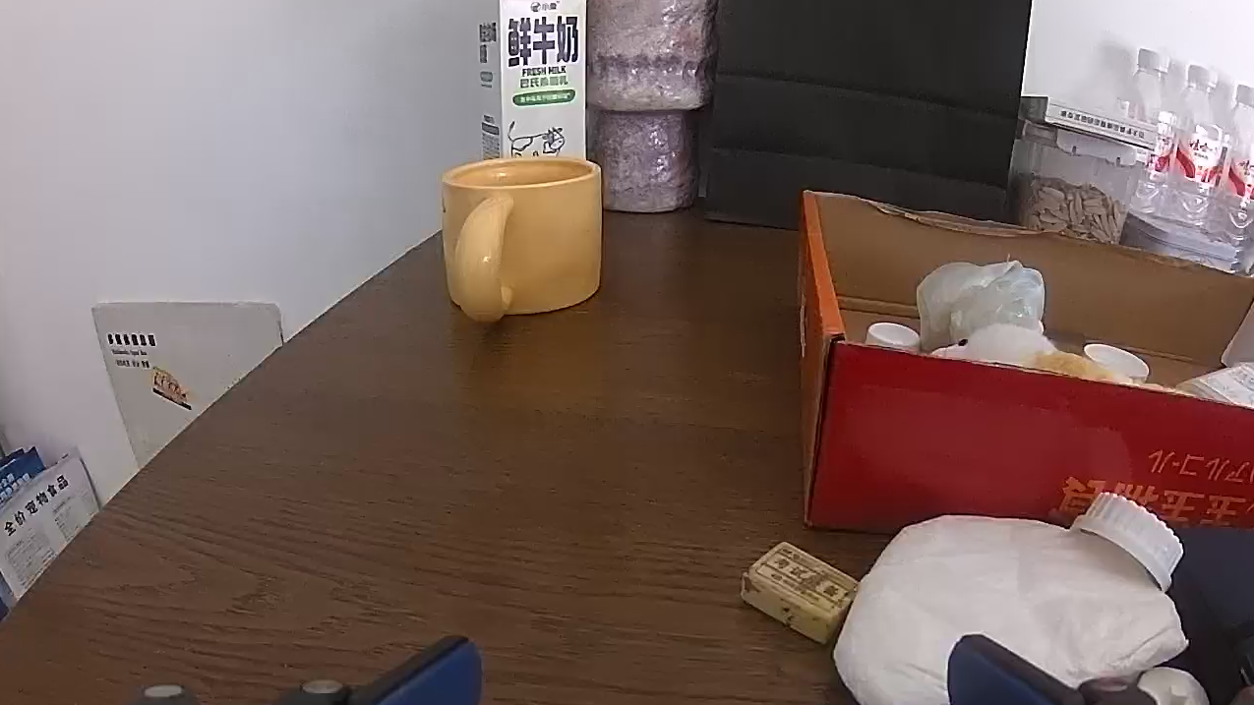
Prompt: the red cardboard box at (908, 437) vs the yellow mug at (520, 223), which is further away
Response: The yellow mug.

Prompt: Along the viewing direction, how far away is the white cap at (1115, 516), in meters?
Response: Around 0.214 meters.

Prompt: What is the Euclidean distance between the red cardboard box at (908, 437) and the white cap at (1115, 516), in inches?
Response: Around 3.0 inches.

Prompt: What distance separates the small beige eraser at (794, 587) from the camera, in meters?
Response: Around 0.215 meters.

